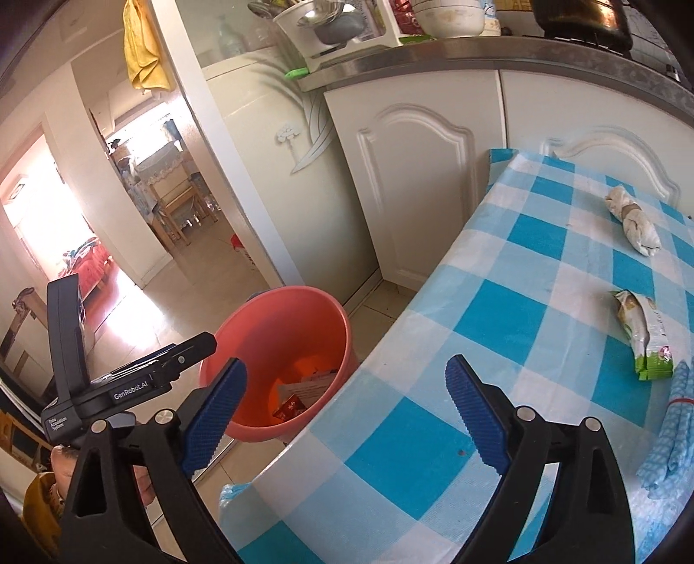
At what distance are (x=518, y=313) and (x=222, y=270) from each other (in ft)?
5.574

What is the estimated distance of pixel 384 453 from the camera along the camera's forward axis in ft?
0.429

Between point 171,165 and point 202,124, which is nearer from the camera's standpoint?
point 202,124

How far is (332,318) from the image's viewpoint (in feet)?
1.217

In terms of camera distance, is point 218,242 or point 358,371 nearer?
point 358,371

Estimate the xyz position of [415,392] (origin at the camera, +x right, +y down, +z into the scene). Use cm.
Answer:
(4.1, 6.5, 15.2)

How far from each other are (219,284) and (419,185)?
1.332 m

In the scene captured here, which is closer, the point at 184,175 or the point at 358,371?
the point at 358,371

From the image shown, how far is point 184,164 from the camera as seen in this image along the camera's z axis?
1.884 m

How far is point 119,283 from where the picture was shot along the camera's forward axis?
2239 millimetres

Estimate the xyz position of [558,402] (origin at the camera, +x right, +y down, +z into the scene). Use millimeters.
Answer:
(127, 70, 113)

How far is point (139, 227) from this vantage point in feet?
5.729

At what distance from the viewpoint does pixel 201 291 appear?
1505mm

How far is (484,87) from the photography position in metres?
0.298

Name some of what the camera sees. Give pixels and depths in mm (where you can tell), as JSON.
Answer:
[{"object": "folded blue patterned cloth", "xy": [672, 430]}, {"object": "checked counter", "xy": [499, 304], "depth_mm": 174}]

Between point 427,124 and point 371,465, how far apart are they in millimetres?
525

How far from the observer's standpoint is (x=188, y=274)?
173.2cm

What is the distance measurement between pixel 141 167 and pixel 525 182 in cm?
248.7
